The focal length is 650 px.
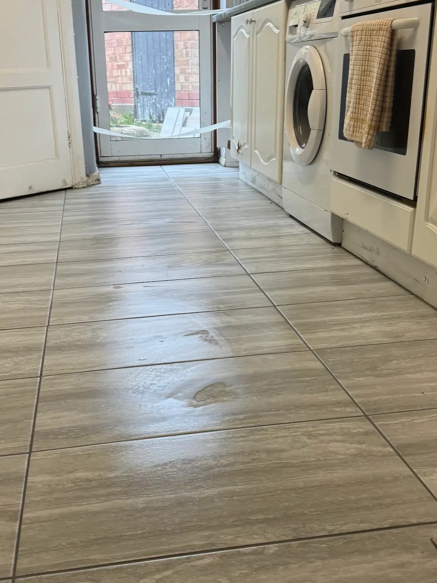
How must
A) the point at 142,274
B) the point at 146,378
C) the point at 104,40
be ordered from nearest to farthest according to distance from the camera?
the point at 146,378 → the point at 142,274 → the point at 104,40

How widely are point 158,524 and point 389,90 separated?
1.39 metres

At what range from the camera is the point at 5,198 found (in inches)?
137

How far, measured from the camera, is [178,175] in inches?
163

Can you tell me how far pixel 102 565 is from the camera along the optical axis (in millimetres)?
927

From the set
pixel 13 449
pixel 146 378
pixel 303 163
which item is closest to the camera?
pixel 13 449

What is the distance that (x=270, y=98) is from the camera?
119 inches

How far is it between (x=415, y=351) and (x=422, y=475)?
0.52 m

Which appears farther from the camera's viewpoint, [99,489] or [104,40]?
[104,40]

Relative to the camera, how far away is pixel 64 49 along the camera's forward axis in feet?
11.8

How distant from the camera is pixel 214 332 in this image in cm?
173

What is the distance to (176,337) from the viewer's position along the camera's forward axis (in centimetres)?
169

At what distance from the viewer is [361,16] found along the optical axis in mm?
2092

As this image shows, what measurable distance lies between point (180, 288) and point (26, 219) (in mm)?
1343

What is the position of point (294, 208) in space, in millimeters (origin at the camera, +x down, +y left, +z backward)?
(-366, -335, -2895)

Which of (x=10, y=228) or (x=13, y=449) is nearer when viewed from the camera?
(x=13, y=449)

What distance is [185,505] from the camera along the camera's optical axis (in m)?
1.06

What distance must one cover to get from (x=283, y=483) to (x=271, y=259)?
1327 millimetres

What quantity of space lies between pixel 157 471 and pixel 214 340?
1.88 feet

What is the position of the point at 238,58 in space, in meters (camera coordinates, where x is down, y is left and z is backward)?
(-1.26, -0.11, -3.53)

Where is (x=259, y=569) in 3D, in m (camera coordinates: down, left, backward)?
(0.40, -0.06, -0.92)

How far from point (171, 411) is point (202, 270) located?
37.4 inches
